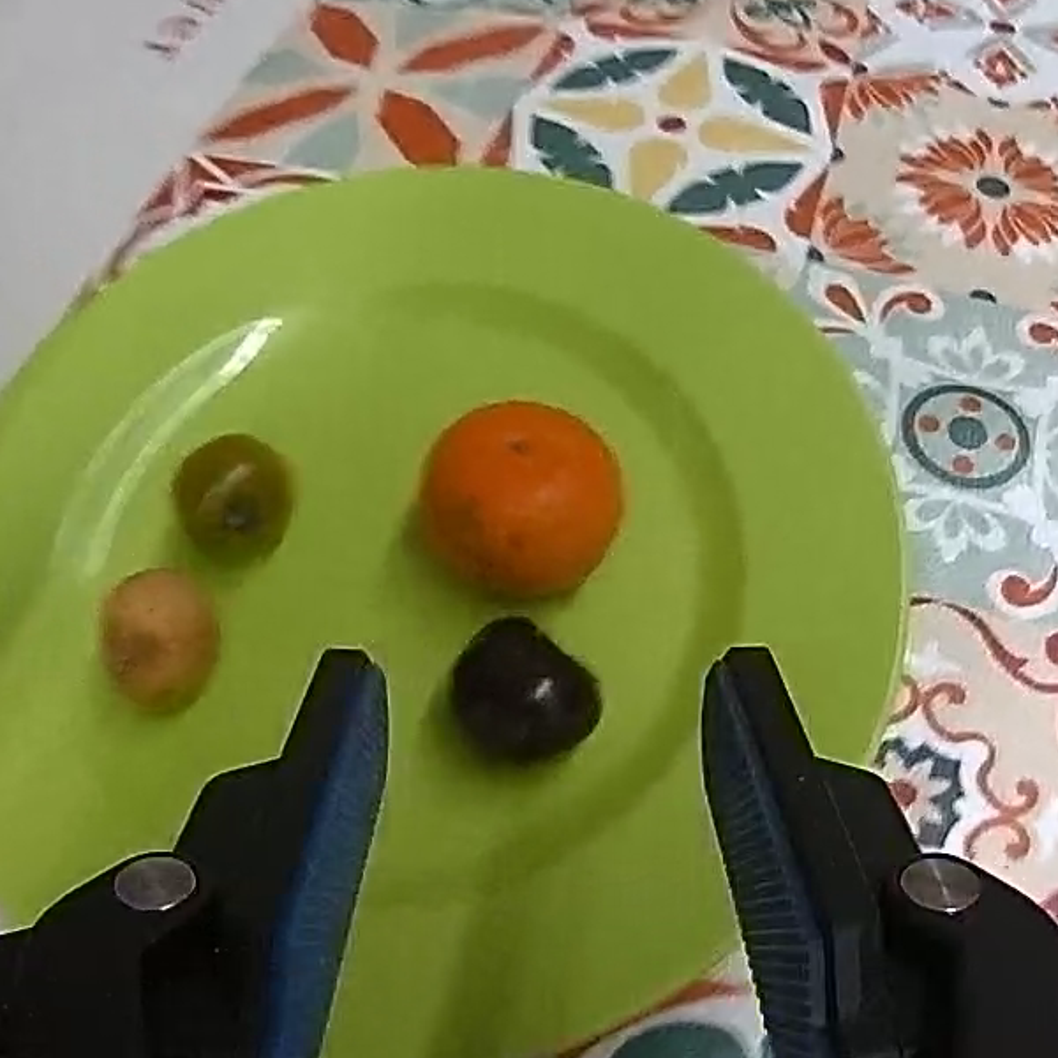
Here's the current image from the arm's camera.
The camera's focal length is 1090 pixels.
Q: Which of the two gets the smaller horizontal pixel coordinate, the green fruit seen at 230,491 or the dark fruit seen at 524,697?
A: the green fruit
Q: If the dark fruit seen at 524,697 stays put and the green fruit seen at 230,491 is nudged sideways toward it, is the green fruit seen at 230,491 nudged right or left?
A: right
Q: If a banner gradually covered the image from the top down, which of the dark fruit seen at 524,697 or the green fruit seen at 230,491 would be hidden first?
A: the green fruit
